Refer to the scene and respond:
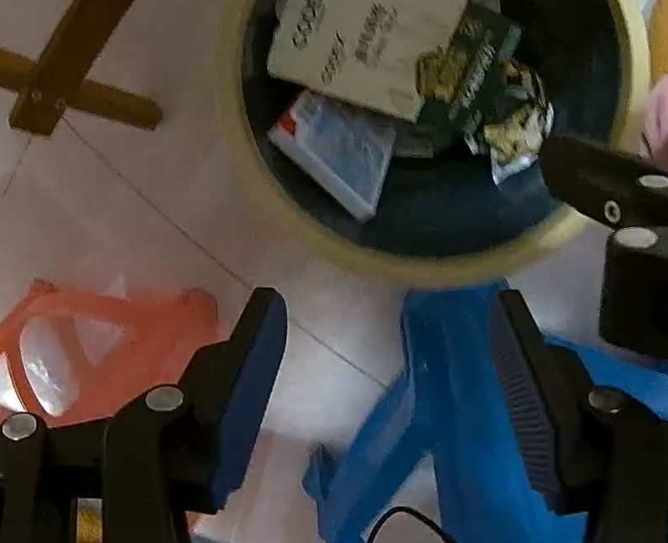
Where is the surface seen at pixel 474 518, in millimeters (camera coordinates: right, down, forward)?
(94, 185, 338)

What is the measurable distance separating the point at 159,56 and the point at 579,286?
1.876 feet

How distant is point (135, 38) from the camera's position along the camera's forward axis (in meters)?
0.53

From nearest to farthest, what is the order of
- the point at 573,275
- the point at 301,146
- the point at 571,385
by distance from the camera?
the point at 571,385 → the point at 301,146 → the point at 573,275

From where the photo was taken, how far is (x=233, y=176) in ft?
1.91

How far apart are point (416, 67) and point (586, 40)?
127 mm

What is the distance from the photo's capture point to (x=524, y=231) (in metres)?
0.32

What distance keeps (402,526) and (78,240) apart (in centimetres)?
63.8

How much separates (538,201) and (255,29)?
0.23 meters

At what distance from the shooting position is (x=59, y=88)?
410 mm

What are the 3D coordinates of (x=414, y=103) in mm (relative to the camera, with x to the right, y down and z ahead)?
(60, -126, 369)

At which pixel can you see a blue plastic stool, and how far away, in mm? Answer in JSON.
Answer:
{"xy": [471, 474], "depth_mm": 374}

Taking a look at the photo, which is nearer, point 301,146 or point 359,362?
point 301,146

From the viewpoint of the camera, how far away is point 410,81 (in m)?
0.36

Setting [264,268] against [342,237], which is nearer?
[342,237]

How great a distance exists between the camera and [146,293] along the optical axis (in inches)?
25.95

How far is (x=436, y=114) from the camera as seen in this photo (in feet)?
1.24

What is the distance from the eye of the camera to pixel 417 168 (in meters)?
0.42
